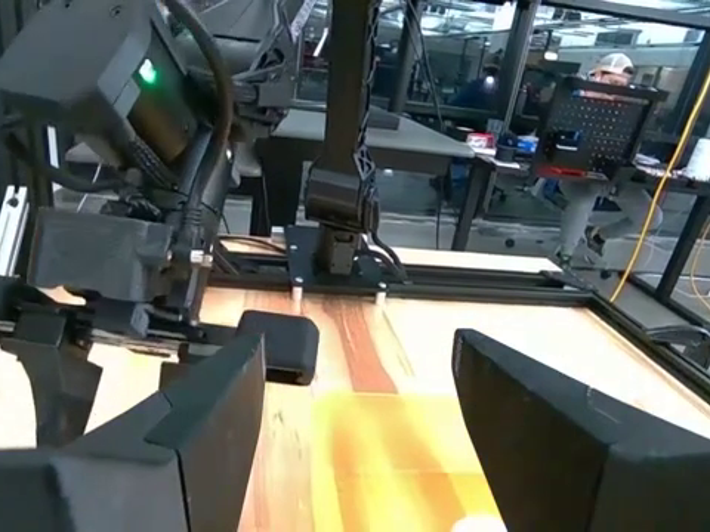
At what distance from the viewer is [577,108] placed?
2.196 meters

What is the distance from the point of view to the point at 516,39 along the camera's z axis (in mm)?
3553

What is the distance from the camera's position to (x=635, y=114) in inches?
89.58

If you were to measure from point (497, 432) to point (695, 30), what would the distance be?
4.560 m

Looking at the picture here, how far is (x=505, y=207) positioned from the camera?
12.466 ft

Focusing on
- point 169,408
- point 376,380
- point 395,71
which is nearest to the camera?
point 169,408

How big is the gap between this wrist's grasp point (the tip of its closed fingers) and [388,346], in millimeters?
419

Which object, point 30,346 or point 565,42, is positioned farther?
point 565,42

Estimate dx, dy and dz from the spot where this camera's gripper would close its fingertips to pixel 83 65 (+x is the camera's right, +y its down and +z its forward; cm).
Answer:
(-10.3, -9.3, 6.0)

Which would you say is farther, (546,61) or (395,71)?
(546,61)

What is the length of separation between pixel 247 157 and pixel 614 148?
2027 millimetres

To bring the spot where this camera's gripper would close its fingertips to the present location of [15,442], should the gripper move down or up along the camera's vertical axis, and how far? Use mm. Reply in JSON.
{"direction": "down", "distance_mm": 106}

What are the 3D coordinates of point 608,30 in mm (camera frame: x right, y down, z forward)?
(1814, -1696, 3569)

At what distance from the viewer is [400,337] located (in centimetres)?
54.3

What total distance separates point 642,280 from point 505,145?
1.663 metres

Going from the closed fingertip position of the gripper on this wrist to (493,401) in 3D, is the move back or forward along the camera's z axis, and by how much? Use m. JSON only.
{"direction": "back", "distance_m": 0.022}

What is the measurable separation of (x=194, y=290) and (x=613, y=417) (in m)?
0.189

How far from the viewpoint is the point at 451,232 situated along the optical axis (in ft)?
10.703

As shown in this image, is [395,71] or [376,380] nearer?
[376,380]

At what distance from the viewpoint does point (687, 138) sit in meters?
2.528

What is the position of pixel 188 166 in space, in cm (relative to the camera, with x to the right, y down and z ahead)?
(-7.6, -4.6, 21.4)

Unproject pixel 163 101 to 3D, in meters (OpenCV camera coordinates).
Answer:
(-0.082, -0.070, 0.198)

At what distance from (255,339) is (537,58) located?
4.095 m

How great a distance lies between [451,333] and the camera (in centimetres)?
57.2

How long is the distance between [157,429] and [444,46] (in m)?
3.903

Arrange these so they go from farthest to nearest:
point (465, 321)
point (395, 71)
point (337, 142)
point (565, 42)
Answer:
point (565, 42) → point (395, 71) → point (465, 321) → point (337, 142)

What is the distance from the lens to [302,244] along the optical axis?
67.8 centimetres
